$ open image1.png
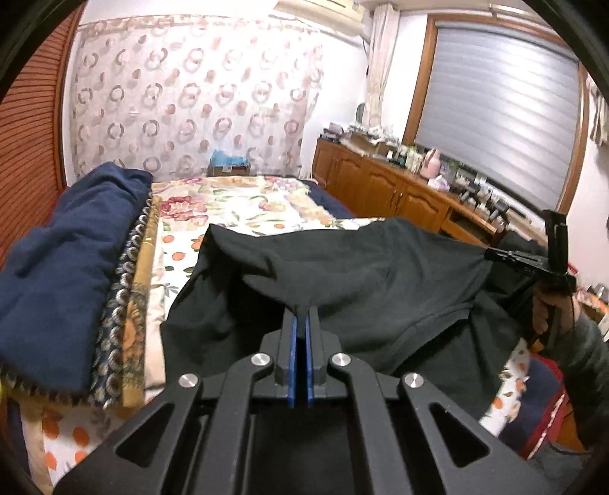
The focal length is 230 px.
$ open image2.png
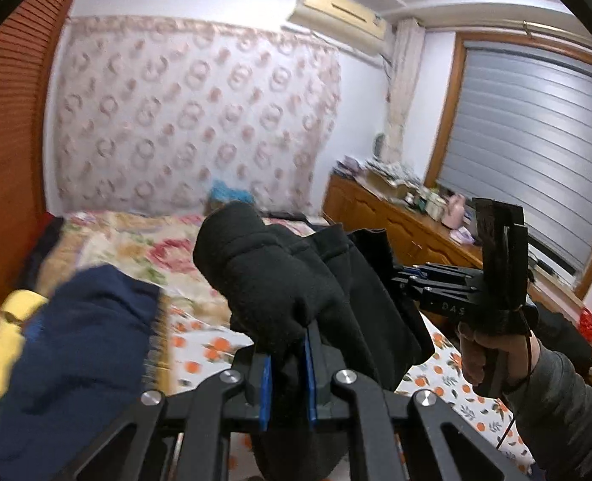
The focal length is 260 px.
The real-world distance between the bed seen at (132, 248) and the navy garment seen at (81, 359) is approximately 3 feet.
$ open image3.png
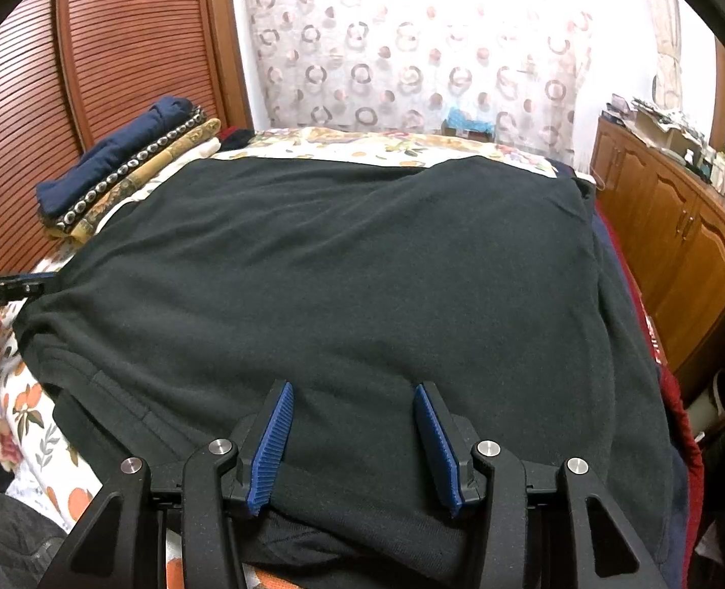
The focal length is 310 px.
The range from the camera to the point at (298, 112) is 7 feet.
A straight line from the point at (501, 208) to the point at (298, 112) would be 7 feet long.
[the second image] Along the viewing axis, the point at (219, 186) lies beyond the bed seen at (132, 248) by 3 feet.
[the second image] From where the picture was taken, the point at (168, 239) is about 4 feet away.
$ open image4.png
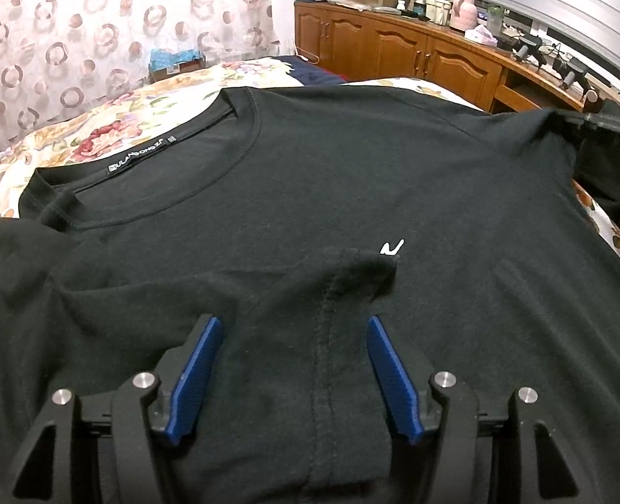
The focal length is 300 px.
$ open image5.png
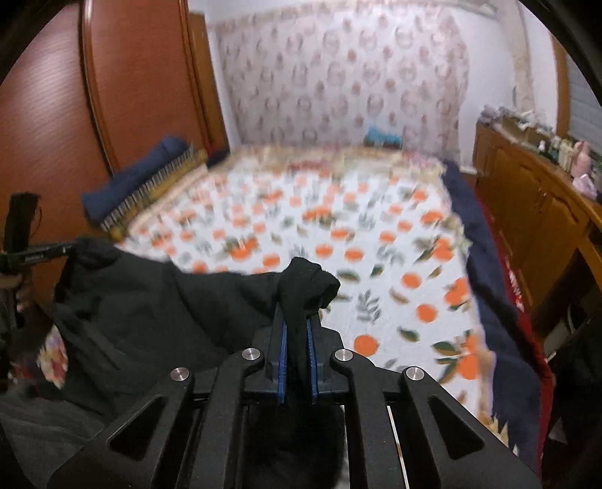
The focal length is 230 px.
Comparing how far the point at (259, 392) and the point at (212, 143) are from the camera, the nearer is the point at (259, 392).
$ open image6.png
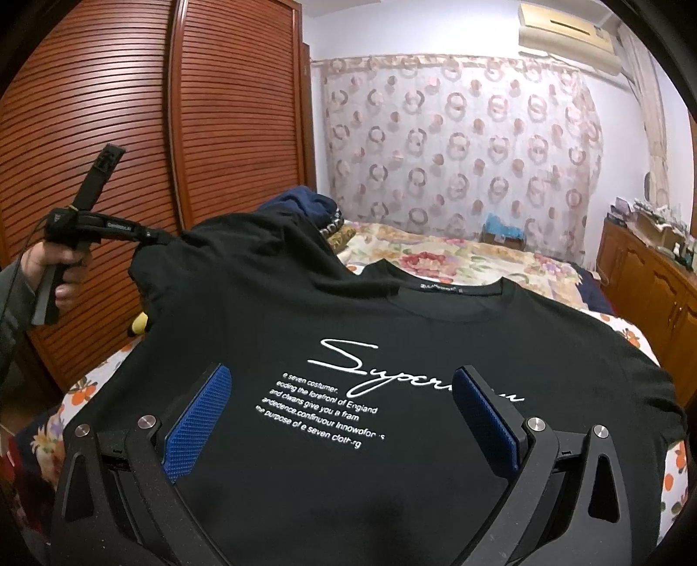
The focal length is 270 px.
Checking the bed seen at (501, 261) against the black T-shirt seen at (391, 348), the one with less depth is the black T-shirt.
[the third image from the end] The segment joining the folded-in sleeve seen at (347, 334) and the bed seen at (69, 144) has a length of 4 feet.
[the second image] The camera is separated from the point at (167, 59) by 4 feet.
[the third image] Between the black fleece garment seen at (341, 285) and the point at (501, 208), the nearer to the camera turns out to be the black fleece garment seen at (341, 285).
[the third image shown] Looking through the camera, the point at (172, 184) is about 1 foot away.
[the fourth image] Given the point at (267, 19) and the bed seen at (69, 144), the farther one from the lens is the point at (267, 19).
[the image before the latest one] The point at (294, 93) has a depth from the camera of 6 feet.
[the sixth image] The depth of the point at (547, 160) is 4 feet.
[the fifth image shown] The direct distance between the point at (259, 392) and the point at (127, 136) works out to 4 feet.
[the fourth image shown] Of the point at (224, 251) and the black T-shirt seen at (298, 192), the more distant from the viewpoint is the black T-shirt seen at (298, 192).
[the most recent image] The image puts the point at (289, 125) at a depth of 4 feet.
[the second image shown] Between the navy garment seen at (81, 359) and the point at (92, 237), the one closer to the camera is the navy garment seen at (81, 359).
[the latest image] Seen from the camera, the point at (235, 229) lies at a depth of 1 foot.
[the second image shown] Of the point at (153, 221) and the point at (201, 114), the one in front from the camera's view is the point at (153, 221).
